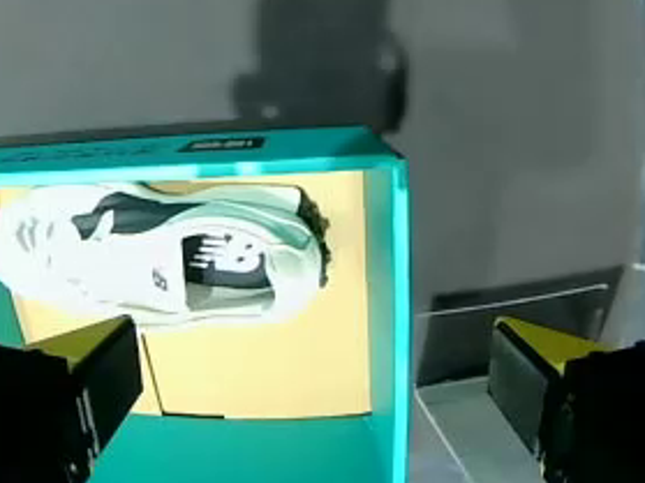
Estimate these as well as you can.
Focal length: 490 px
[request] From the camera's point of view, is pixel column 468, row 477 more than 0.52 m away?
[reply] No.
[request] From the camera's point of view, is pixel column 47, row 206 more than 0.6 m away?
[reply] No.
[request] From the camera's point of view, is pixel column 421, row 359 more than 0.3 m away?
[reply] Yes.
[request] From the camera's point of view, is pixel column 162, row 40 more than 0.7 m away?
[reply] No.
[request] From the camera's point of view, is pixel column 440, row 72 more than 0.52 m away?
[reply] No.
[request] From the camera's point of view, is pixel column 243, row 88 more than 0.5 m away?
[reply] No.
